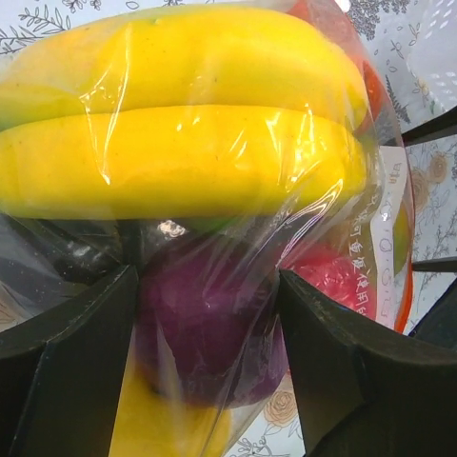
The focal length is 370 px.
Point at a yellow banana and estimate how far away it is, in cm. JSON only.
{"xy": [215, 161], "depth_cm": 11.3}
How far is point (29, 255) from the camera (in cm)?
14.3
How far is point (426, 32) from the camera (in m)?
0.33
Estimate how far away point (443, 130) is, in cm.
22.8
